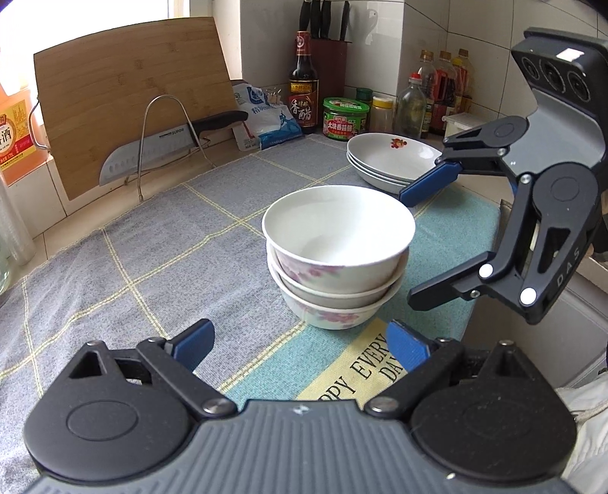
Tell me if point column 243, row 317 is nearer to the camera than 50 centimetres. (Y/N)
Y
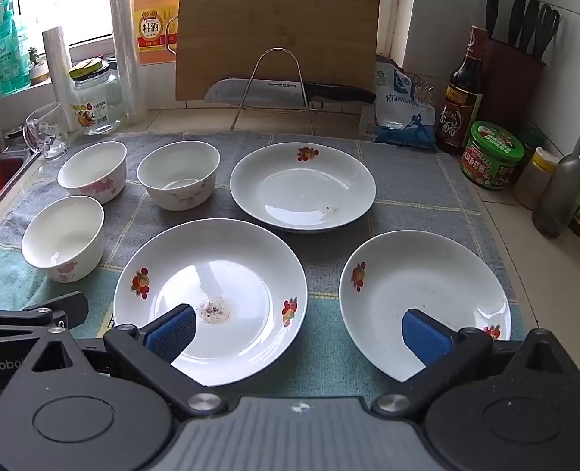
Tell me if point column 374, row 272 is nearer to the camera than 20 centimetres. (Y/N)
N
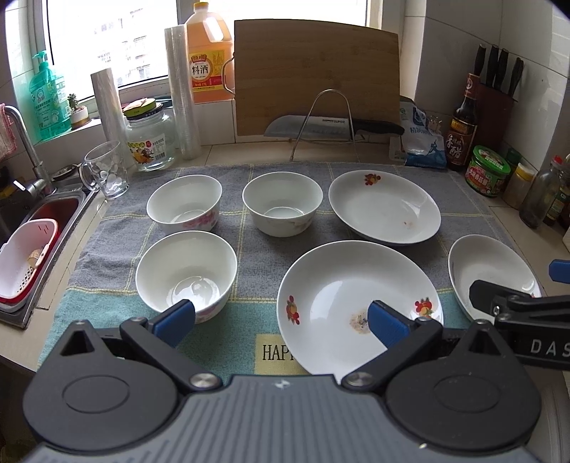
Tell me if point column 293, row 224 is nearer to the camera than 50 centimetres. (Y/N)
Y
